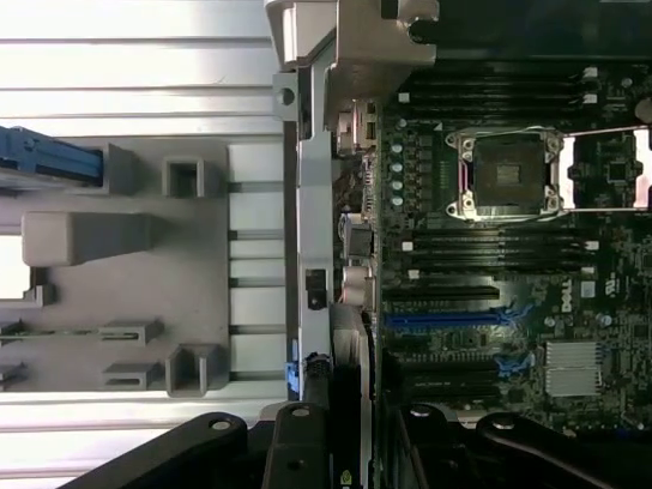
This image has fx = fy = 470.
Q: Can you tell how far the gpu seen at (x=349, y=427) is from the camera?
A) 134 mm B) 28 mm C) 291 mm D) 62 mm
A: A
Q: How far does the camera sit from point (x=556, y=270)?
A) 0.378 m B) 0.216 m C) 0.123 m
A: A
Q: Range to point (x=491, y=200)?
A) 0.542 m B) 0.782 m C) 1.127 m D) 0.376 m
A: D
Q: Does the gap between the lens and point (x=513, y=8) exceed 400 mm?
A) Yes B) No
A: B
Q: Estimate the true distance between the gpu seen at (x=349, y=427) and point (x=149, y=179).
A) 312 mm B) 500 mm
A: A
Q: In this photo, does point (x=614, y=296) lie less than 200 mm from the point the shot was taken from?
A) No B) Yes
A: A
